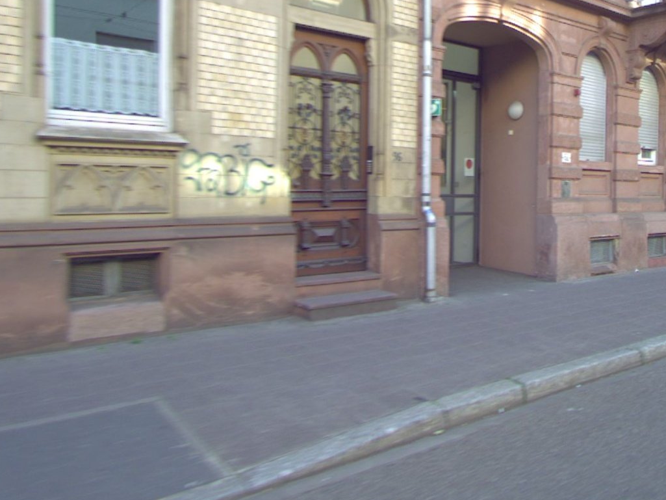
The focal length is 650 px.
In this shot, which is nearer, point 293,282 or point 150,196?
point 150,196

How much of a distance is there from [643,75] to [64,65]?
32.2 feet

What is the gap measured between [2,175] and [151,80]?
64.1 inches

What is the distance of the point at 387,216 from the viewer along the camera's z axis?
780 centimetres

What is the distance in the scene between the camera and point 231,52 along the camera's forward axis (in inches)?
258

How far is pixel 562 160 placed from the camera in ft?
31.8

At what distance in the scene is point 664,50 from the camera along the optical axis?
11.1 meters

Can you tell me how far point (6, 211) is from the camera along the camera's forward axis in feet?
18.4

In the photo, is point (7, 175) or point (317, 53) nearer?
point (7, 175)

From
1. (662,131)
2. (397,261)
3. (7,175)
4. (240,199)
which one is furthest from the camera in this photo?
(662,131)

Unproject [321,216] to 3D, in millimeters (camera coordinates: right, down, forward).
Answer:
(-119, -382, 7601)

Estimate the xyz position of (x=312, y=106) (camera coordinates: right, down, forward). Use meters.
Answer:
(-0.23, -1.58, 7.38)

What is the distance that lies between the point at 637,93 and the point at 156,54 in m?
8.32

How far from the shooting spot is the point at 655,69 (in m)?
11.4

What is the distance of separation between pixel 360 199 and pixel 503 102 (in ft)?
13.1

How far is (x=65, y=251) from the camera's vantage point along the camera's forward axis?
5.82 metres

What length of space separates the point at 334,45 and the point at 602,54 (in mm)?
5527

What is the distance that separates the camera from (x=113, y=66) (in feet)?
20.4

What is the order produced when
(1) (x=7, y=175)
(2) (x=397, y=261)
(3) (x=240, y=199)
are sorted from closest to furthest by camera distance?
(1) (x=7, y=175)
(3) (x=240, y=199)
(2) (x=397, y=261)

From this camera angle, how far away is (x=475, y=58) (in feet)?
35.8

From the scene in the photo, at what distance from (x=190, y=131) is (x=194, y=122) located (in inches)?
3.7

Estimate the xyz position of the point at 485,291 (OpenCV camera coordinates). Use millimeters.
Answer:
(2003, 528, 8394)

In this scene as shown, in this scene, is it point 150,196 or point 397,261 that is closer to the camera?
point 150,196
